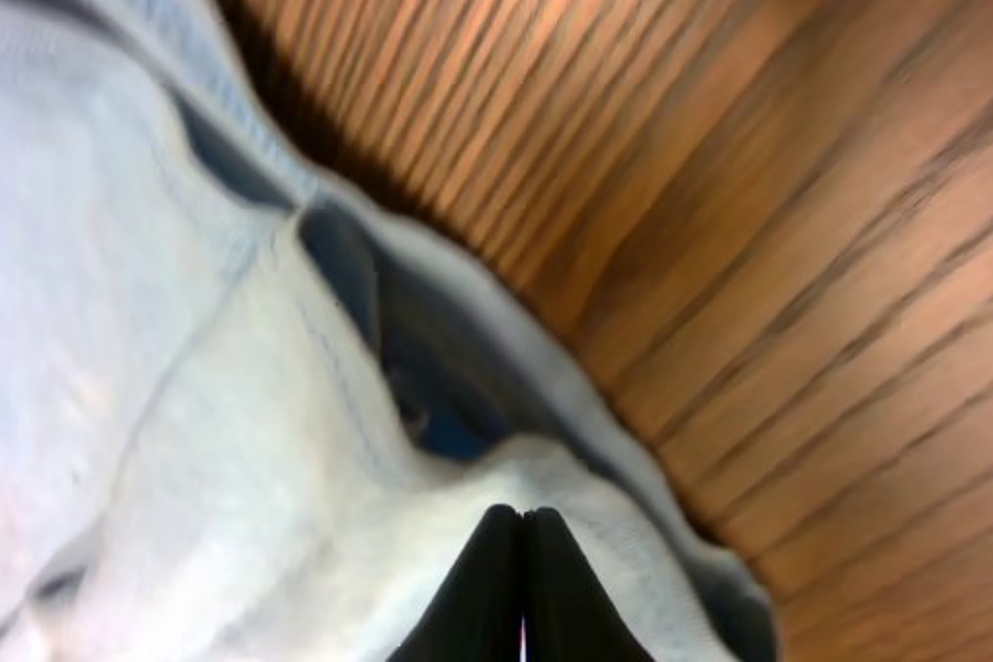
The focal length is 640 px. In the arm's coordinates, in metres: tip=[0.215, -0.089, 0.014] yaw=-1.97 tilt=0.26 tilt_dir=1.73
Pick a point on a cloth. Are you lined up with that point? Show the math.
Cloth: pixel (67, 340)
Going straight down, the gripper lands at: (546, 444)
Gap right in the picture: about -0.106 m
Gap up in the picture: about 0.002 m
Picture right, in the arm's axes = (cos(yaw), sin(yaw)) = (cos(-1.97), sin(-1.97)) = (-0.389, -0.921)
Picture up, in the arm's axes = (-sin(yaw), cos(yaw)) = (0.921, -0.389)
Move = gap right * picture right + gap up * picture up = -0.106 * (-0.389, -0.921) + 0.002 * (0.921, -0.389) = (0.043, 0.097) m
Goal = tip + move = (0.215, -0.089) + (0.043, 0.097) = (0.258, 0.008) m
Distance to move = sqrt(0.043^2 + 0.097^2) = 0.106 m
Lined up (within 0.02 m)? 0.106 >= 0.02, so no
